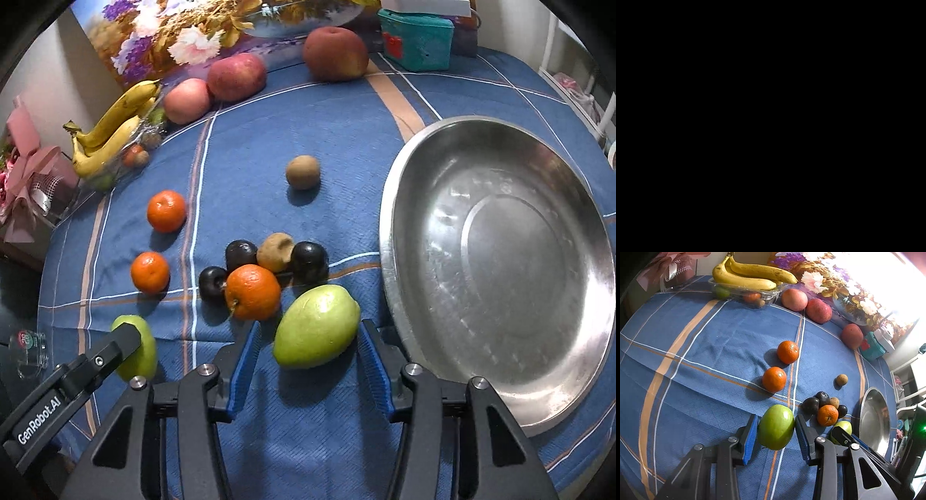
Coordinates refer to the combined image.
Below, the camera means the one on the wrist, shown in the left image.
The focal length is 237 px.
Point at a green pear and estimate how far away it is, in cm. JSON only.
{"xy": [316, 327], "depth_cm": 11.4}
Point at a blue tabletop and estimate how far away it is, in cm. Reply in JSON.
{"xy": [250, 127], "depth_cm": 21.3}
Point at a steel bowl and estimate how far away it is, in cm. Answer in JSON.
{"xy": [389, 238], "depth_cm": 11.7}
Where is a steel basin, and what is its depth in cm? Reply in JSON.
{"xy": [500, 269], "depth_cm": 12.3}
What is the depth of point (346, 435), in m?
0.12
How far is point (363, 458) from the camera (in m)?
0.11
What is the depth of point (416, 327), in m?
0.11
